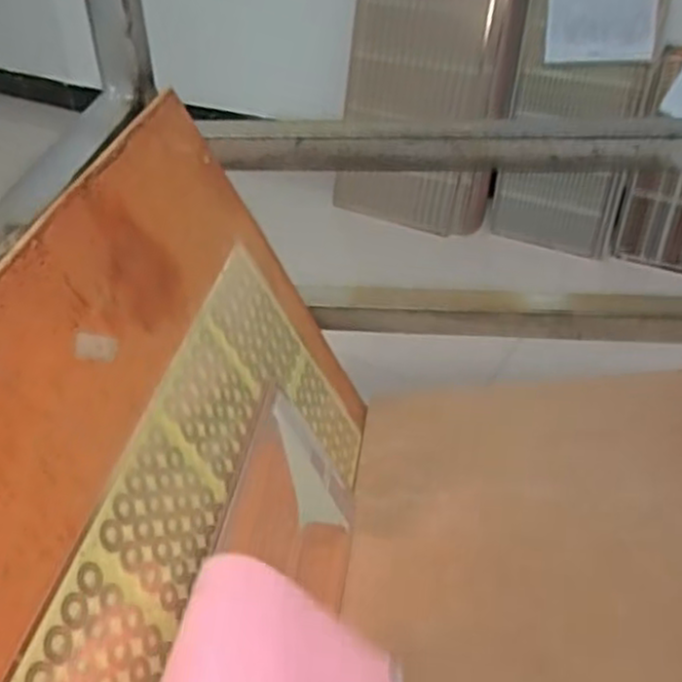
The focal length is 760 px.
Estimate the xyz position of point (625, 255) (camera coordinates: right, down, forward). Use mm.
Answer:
(635, -190, 1725)

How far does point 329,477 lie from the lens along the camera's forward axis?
0.77 metres

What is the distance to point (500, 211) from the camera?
1783 mm

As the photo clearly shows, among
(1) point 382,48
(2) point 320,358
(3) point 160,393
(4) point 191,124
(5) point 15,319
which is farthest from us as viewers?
(1) point 382,48

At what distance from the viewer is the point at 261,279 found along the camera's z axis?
0.79 m

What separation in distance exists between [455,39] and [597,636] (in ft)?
4.62

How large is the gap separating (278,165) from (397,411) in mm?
329

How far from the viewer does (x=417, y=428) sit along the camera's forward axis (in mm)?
876

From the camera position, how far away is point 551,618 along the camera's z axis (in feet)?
2.09

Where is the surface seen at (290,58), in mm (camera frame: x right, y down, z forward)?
(-129, -717, 1948)

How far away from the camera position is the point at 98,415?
52.3 centimetres

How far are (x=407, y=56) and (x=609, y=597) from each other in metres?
1.43

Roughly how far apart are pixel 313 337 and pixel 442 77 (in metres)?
1.09

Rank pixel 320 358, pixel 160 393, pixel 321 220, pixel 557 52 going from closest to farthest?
pixel 160 393, pixel 320 358, pixel 557 52, pixel 321 220

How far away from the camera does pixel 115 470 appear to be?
0.52 m

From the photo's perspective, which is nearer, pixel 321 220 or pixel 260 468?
pixel 260 468

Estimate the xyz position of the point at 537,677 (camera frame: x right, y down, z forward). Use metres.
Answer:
(0.155, 0.266, 0.602)

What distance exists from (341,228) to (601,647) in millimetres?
1479

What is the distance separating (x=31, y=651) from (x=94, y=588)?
0.06m

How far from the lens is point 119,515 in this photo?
506 mm

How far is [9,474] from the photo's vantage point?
441mm

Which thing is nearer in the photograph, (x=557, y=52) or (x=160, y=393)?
(x=160, y=393)

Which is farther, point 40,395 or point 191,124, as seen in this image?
point 191,124
